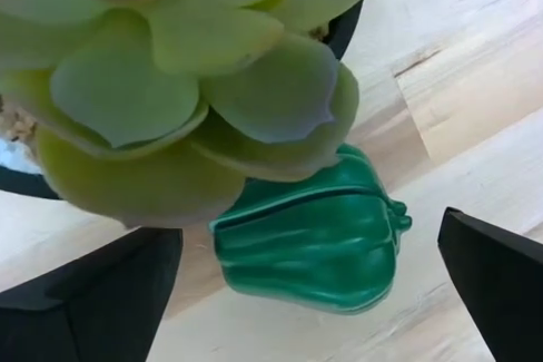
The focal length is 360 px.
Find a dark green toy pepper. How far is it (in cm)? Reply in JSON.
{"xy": [307, 237], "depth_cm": 9.4}
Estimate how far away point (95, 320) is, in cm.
6.5
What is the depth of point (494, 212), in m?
0.14
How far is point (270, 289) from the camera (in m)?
0.10
